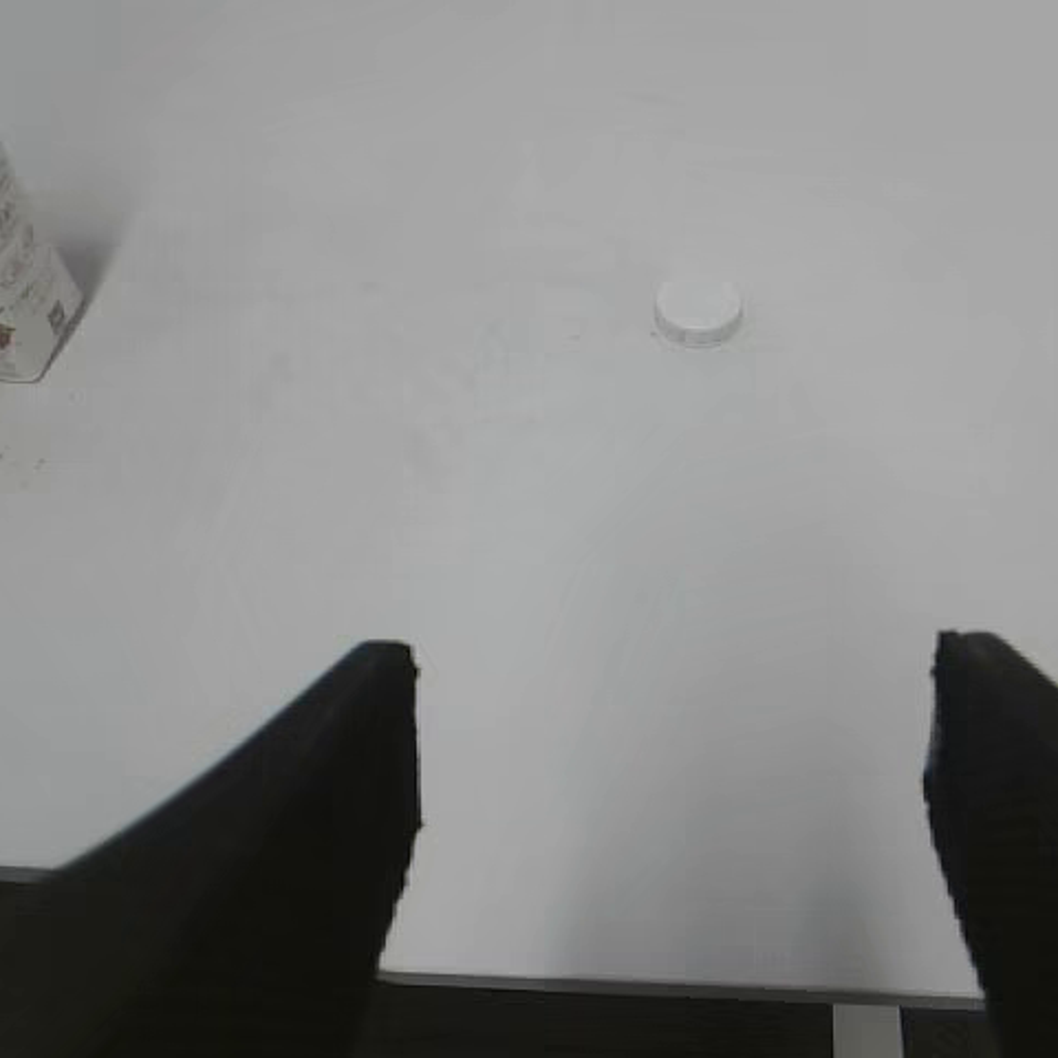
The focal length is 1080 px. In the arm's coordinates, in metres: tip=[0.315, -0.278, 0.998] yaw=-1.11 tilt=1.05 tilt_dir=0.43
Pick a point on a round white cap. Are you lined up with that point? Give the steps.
Round white cap: at (697, 309)
Spot straight below the gripper: (629, 1043)
Error right in the picture ≈ 0.025 m
Error up in the picture ≈ 0.279 m
Picture right, in the arm's axes = (cos(yaw), sin(yaw)) = (cos(-1.11), sin(-1.11)) = (0.445, -0.896)
Picture up, in the arm's axes = (-sin(yaw), cos(yaw)) = (0.896, 0.445)
Move = error right × picture right + error up × picture up = 0.025 × (0.445, -0.896) + 0.279 × (0.896, 0.445) = (0.261, 0.102) m
New position = tip + move = (0.315, -0.278) + (0.261, 0.102) = (0.576, -0.176) m
Distance to move = √(0.261² + 0.102²) = 0.280 m
Lined up (within 0.02 m)? 0.280 ≥ 0.02, so no
